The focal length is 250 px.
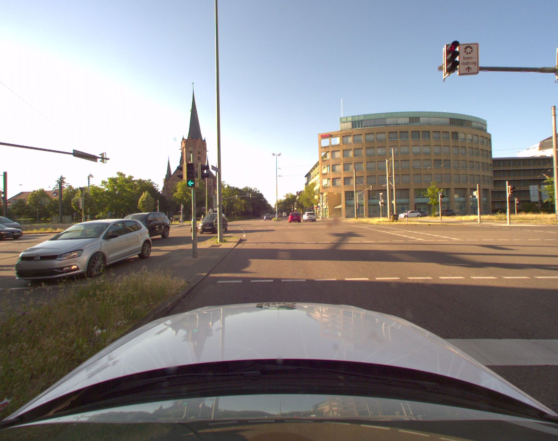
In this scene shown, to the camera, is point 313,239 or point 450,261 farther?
point 313,239

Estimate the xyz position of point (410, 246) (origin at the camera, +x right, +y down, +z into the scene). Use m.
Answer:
(5.18, 1.01, 9.95)

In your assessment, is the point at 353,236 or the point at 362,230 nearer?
the point at 353,236

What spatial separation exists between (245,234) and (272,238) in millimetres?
3981

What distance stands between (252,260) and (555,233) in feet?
56.5

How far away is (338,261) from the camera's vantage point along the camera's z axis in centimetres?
742

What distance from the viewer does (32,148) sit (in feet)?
46.5

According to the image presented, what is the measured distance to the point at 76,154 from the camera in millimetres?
17113

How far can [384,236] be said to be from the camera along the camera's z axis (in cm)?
1385

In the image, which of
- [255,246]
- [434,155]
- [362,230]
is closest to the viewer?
[255,246]

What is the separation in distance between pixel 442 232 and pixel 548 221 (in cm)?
1603

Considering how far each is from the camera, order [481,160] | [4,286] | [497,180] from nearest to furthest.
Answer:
[4,286] → [481,160] → [497,180]

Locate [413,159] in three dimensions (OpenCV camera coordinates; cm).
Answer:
(3269, -1476, 6047)

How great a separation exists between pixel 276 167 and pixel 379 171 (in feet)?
85.8

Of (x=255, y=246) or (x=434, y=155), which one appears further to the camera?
(x=434, y=155)

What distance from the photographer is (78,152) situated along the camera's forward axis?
690 inches

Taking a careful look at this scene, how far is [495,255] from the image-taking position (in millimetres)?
8109

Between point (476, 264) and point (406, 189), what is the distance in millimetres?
60831

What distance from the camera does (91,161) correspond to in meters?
18.6

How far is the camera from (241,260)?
25.6 ft

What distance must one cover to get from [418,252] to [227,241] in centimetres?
827

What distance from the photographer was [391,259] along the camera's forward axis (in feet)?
25.1

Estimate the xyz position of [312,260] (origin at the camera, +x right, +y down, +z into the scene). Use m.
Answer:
(1.01, 1.19, 7.54)
